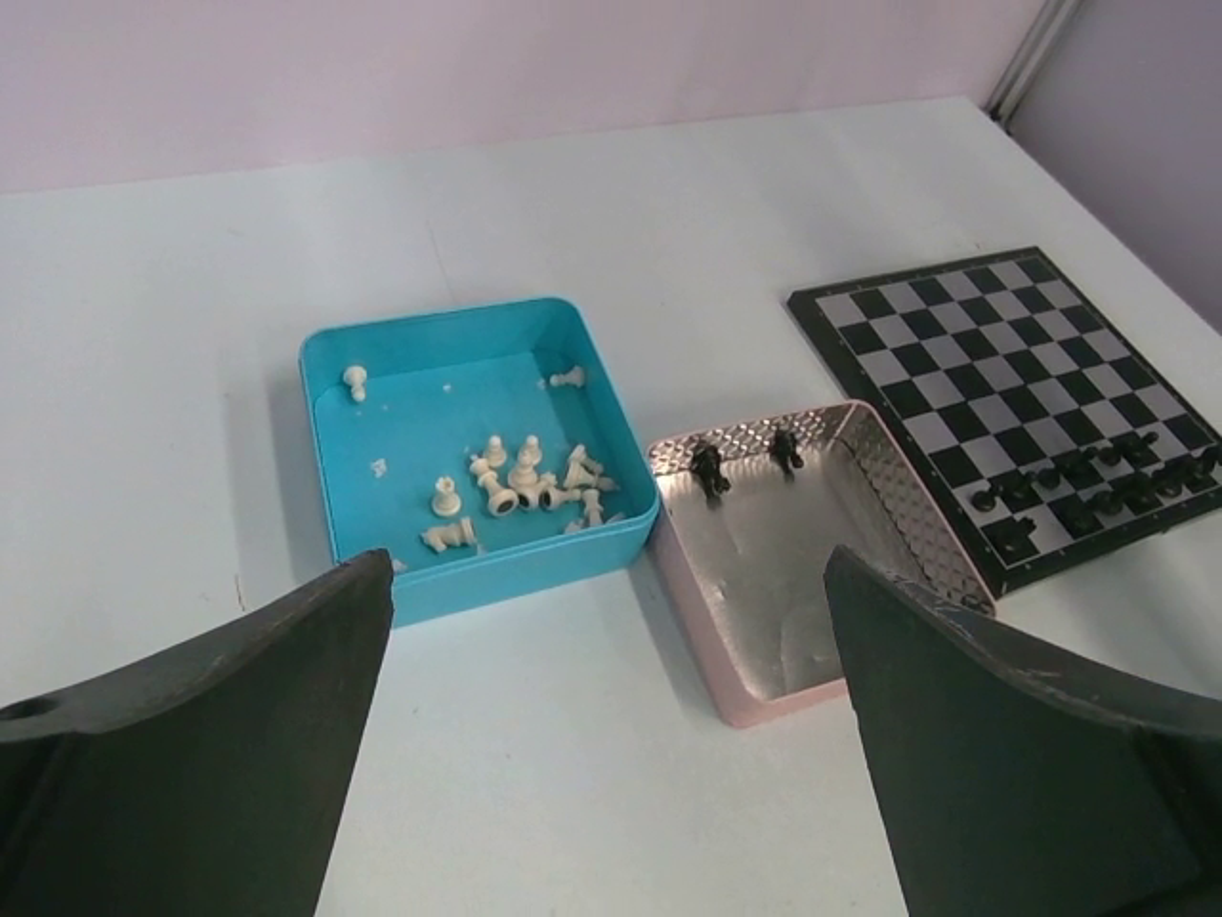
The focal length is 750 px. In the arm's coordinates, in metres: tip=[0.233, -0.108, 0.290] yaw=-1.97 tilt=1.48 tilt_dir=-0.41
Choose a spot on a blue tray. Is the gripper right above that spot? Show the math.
Blue tray: at (455, 377)
Where the gripper would land: (537, 806)
Error right in the image ≈ -0.075 m
Error up in the image ≈ 0.278 m
Image right, in the arm's axes = (cos(yaw), sin(yaw)) = (cos(-1.97), sin(-1.97)) = (-0.389, -0.921)
Image up, in the arm's axes = (-sin(yaw), cos(yaw)) = (0.921, -0.389)
Move = error right × image right + error up × image up = -0.075 × (-0.389, -0.921) + 0.278 × (0.921, -0.389) = (0.285, -0.039) m
Target = tip + move = (0.233, -0.108) + (0.285, -0.039) = (0.518, -0.147) m
Length of the move = √(0.285² + (-0.039)²) = 0.288 m
Lined up (within 0.02 m)? 0.288 ≥ 0.02, so no
